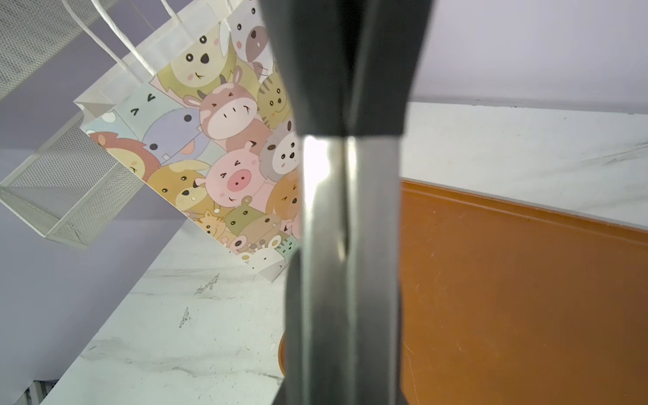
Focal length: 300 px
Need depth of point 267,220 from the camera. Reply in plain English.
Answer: Point 267,220 has a depth from the camera of 36.3 cm.
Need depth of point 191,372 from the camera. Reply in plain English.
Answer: Point 191,372 has a depth from the camera of 39.9 cm.
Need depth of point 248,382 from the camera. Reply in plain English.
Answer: Point 248,382 has a depth from the camera of 35.3 cm.
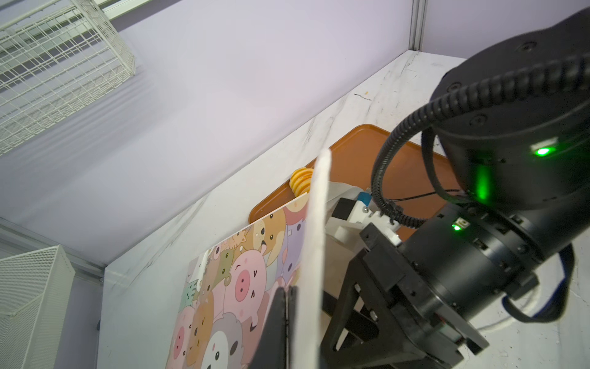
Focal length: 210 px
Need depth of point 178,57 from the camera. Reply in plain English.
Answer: Point 178,57 has a depth from the camera of 42.8 cm.
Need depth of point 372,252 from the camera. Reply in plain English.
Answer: Point 372,252 has a depth from the camera of 15.0 cm.
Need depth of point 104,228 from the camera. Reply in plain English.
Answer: Point 104,228 has a depth from the camera of 51.4 cm.
